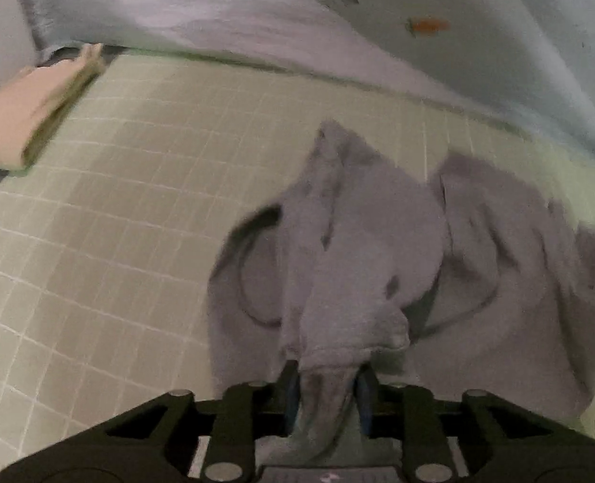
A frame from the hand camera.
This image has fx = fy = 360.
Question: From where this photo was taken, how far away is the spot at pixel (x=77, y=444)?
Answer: 6 cm

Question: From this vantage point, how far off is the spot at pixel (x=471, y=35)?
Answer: 39 cm

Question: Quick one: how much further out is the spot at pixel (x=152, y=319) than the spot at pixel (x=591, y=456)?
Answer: 24 cm

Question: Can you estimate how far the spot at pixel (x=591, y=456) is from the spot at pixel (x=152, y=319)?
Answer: 31 cm

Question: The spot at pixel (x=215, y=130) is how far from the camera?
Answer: 44 cm

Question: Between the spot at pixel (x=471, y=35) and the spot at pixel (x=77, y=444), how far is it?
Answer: 54 cm

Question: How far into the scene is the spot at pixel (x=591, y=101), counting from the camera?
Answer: 40 cm

